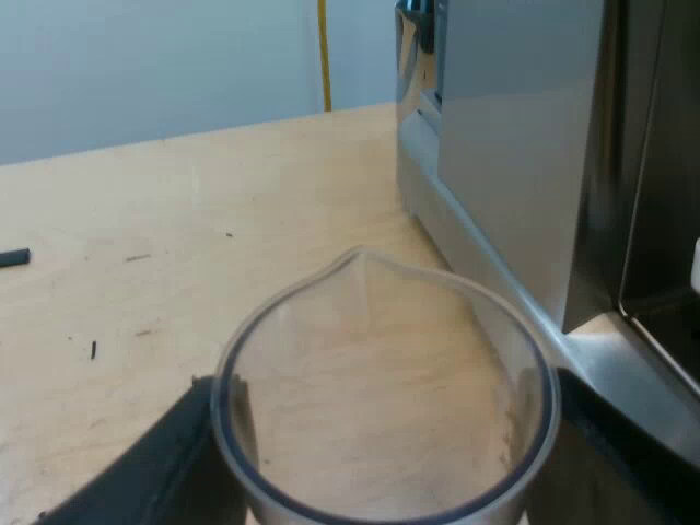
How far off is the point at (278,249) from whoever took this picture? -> 355mm
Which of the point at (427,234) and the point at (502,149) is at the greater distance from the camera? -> The point at (427,234)
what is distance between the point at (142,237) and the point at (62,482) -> 159mm
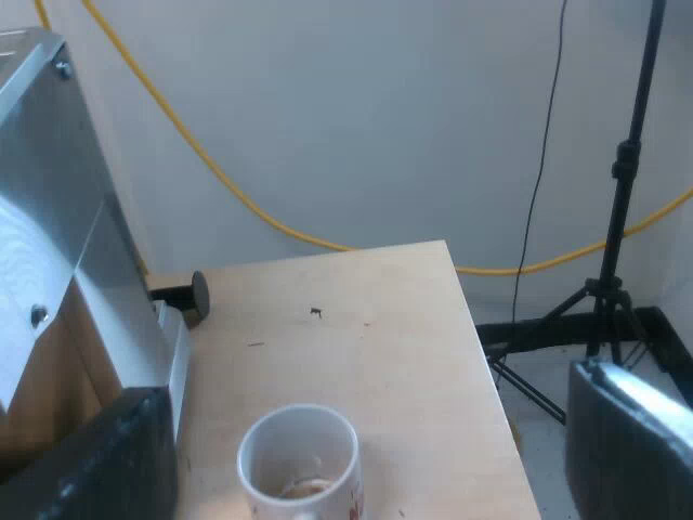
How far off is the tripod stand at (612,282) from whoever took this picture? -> 1174mm
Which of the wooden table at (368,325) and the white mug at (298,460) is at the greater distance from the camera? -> The wooden table
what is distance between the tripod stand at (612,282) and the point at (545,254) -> 167mm
